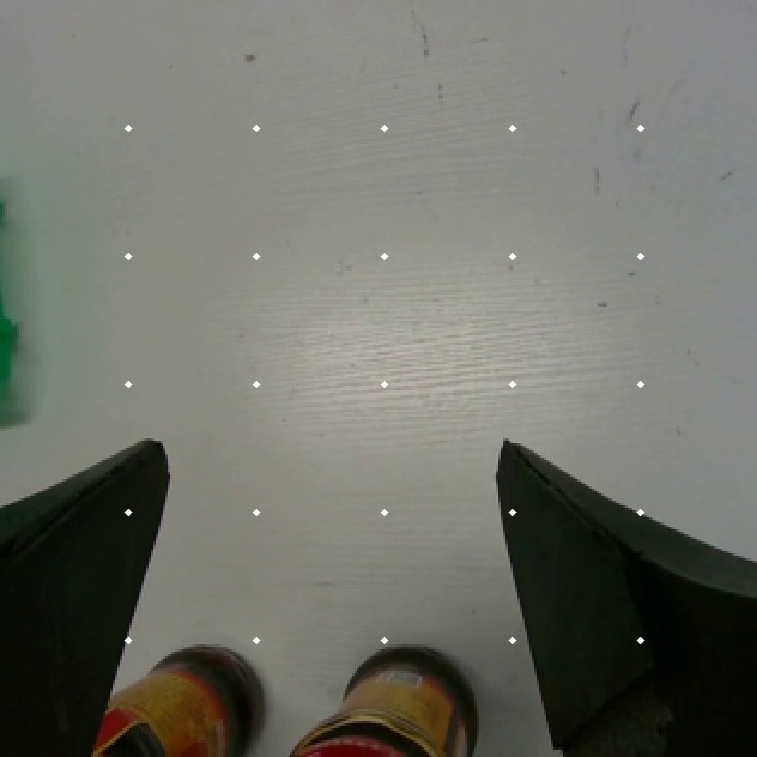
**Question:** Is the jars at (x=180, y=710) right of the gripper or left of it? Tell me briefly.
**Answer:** I'm going with left.

